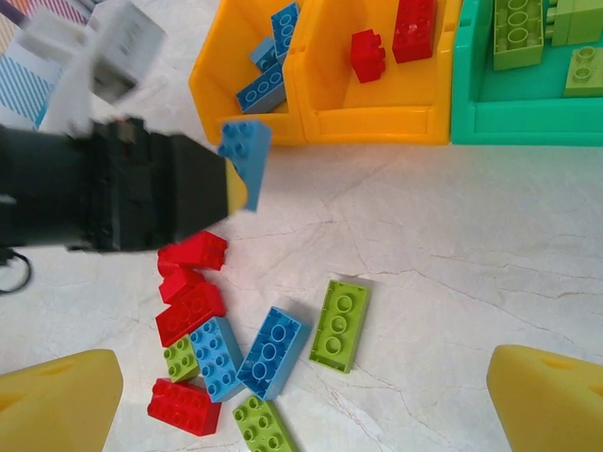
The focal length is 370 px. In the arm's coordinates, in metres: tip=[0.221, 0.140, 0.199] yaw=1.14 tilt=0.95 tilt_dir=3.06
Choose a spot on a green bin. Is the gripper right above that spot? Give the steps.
Green bin: at (528, 122)
Going straight down, the gripper lands at: (424, 379)
Error right in the image ≈ 0.094 m
Error up in the image ≈ 0.151 m
Image right, in the arm's axes = (cos(yaw), sin(yaw)) = (cos(1.14), sin(1.14)) = (0.418, 0.909)
Image up, in the arm's axes = (-sin(yaw), cos(yaw)) = (-0.909, 0.418)
Move = error right · image right + error up · image up = 0.094 · (0.418, 0.909) + 0.151 · (-0.909, 0.418) = (-0.098, 0.149) m
Target = tip + move = (0.221, 0.140) + (-0.098, 0.149) = (0.123, 0.289) m
Distance to move = √((-0.098)² + 0.149²) = 0.178 m
Lined up (within 0.02 m)? 0.178 ≥ 0.02, so no
